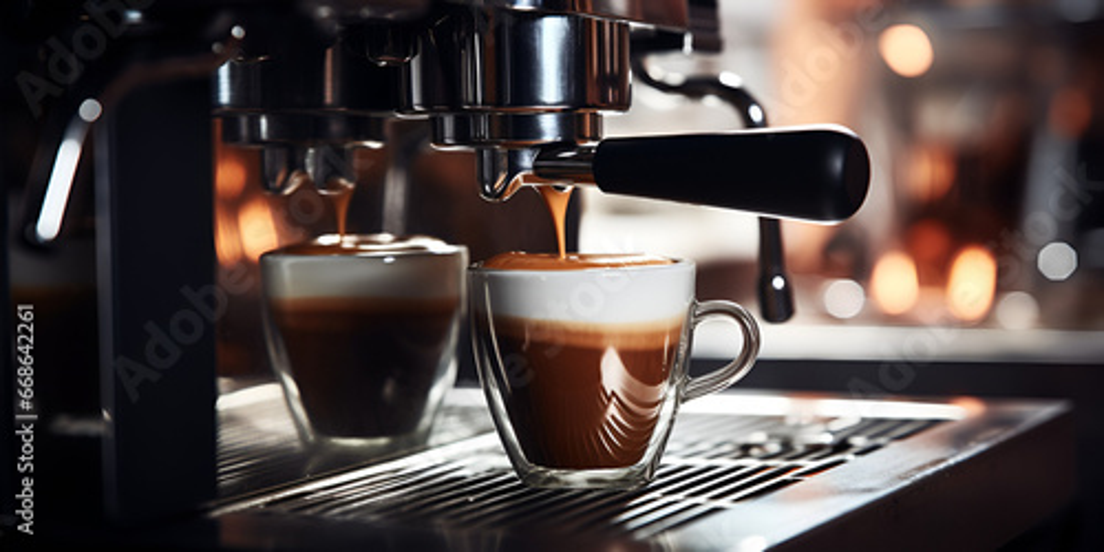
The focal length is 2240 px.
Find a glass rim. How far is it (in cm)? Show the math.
Position in the image: (584, 270)
Edges: (469, 270), (694, 266)
Apparent span = sqrt((694 - 469)^2 + (270 - 266)^2) = 225 px
True span ≈ 7.9 cm
Distance from the camera = focal length * true span / apparent span = 2240 * 7.9 / 225 = 78.6 cm
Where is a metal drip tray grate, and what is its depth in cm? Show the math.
Position in the image: (683, 480)
Edges: (219, 513), (954, 414)
Apparent span = sqrt((954 - 219)^2 + (513 - 414)^2) = 742 px
True span ≈ 26.7 cm
Distance from the camera = focal length * true span / apparent span = 2240 * 26.7 / 742 = 80.6 cm
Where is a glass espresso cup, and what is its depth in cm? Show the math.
Position in the image: (592, 361)
Edges: (480, 374), (758, 343)
Apparent span = sqrt((758 - 480)^2 + (374 - 343)^2) = 280 px
True span ≈ 9.8 cm
Distance from the camera = focal length * true span / apparent span = 2240 * 9.8 / 280 = 78.4 cm
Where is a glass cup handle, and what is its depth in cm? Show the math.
Position in the image: (738, 363)
Edges: (714, 391), (734, 303)
Apparent span = sqrt((734 - 714)^2 + (391 - 303)^2) = 90 px
True span ≈ 3.3 cm
Distance from the camera = focal length * true span / apparent span = 2240 * 3.3 / 90 = 82.1 cm
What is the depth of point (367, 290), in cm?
82.3
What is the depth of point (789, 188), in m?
0.69
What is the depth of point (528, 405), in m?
0.79
